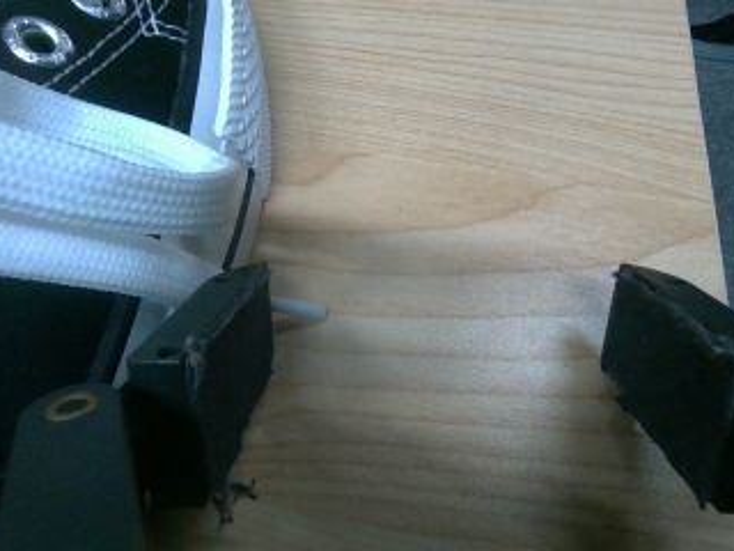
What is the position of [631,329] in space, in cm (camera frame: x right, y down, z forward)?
(4.5, 0.9, 8.2)

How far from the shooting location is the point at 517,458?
0.10 m

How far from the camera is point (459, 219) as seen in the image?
123 millimetres

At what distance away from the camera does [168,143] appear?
82mm

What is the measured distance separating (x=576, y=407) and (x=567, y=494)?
17 mm

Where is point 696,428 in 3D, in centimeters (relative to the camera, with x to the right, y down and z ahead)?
(4.6, 2.1, 6.7)

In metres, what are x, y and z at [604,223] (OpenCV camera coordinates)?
(0.059, -0.013, 0.120)

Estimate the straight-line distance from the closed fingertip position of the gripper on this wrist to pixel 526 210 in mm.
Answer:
36

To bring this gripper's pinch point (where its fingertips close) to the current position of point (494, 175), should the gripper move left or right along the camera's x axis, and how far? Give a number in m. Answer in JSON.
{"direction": "right", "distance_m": 0.019}

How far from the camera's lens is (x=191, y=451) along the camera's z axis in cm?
6.5

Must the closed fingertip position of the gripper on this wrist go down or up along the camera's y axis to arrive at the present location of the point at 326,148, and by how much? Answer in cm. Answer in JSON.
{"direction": "up", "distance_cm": 4.1}

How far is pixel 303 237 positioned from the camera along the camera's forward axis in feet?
0.40

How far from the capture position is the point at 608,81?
0.469 feet

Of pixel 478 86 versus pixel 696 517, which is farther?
pixel 478 86

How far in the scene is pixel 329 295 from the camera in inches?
4.52

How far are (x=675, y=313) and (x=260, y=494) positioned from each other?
0.08 m

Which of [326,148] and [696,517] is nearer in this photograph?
[696,517]

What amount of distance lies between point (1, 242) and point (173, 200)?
0.85 inches

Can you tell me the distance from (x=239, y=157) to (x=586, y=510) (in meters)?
0.10

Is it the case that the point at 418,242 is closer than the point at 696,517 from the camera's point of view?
No

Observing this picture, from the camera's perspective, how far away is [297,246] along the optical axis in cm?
12.1

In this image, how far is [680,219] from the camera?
0.393 feet

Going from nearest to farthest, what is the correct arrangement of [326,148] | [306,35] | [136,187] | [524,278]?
[136,187]
[524,278]
[326,148]
[306,35]

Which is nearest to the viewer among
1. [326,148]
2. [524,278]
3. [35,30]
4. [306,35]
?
[35,30]

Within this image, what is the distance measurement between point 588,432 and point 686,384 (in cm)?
3.4

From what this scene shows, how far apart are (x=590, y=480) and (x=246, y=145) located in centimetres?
9.9

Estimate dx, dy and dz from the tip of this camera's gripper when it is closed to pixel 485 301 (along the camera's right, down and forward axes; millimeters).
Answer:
(13, 0, 0)
